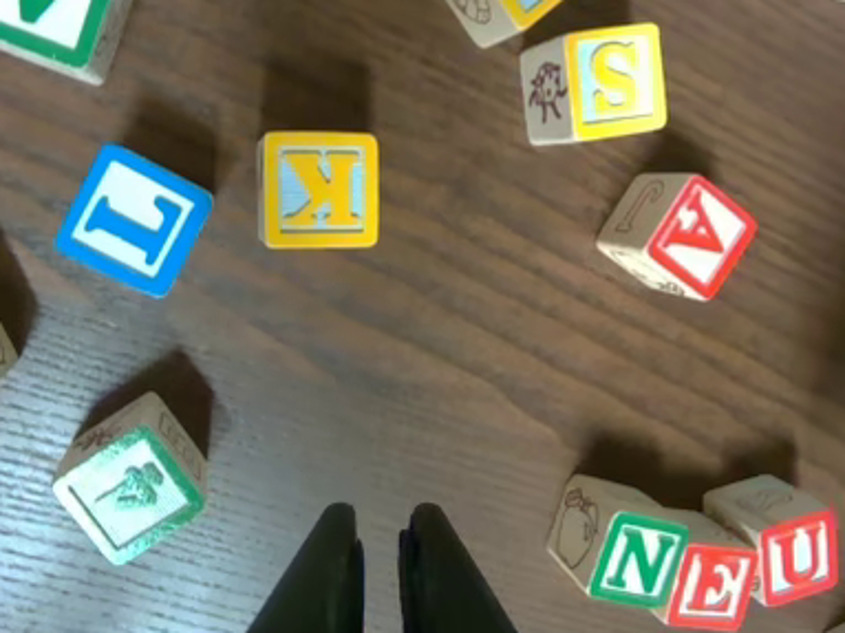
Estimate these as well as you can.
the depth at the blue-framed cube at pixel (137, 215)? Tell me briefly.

From the viewpoint of this photo, the blue-framed cube at pixel (137, 215) is 18 centimetres away.

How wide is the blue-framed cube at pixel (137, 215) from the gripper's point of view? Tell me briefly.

Measured across, the blue-framed cube at pixel (137, 215) comes to 3 centimetres.

